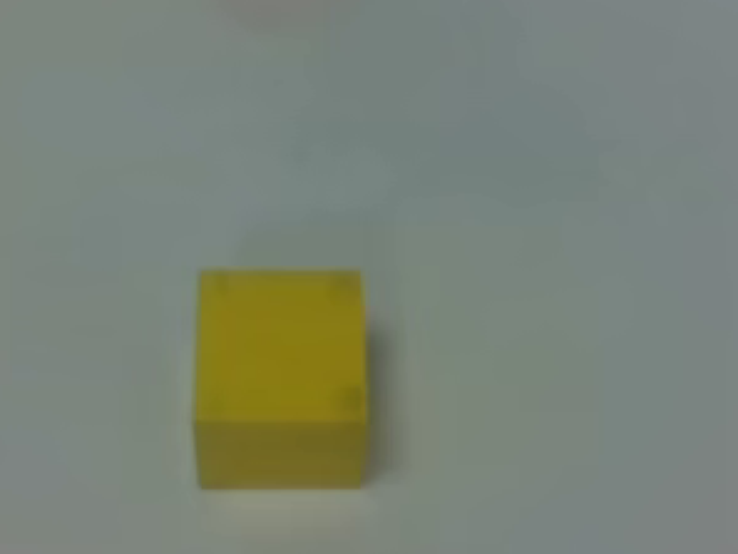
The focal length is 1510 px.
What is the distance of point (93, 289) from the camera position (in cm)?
40.0

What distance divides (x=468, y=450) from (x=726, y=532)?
64 millimetres

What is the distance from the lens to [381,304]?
40.3 cm

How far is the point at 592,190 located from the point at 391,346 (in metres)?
0.08

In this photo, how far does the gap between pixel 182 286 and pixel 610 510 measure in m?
0.12

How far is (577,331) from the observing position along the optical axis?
1.321ft

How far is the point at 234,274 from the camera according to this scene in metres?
0.36

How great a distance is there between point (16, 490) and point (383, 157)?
0.14 m

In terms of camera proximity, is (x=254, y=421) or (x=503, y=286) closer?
(x=254, y=421)

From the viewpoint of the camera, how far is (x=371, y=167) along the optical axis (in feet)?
1.40

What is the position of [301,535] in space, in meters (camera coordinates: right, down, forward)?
(-0.016, 0.062, 0.367)

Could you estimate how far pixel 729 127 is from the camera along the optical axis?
17.41 inches

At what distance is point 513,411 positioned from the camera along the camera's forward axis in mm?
389

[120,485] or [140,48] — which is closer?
[120,485]

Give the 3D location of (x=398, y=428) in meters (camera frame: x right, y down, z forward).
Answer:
(0.007, 0.038, 0.384)

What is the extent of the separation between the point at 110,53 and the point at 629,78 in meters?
0.15

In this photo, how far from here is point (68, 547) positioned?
0.36 metres

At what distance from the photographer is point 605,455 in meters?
0.38

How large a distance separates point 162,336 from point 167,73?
8.9 centimetres

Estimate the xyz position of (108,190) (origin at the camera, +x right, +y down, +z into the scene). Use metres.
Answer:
(-0.073, -0.024, 0.417)

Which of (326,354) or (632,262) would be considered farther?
(632,262)
